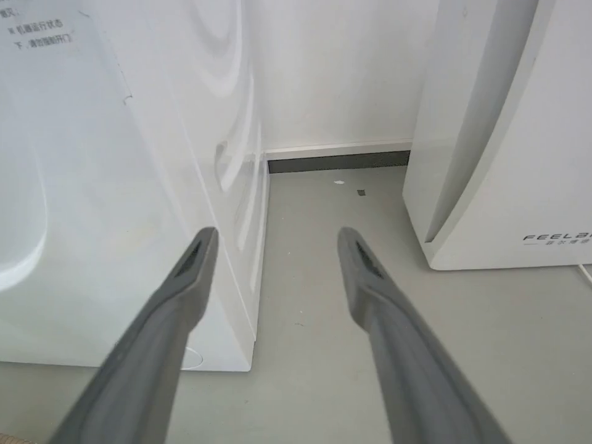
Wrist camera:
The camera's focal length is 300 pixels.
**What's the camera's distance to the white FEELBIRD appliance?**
0.343m.

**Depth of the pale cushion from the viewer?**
There isn't a pale cushion in this view.

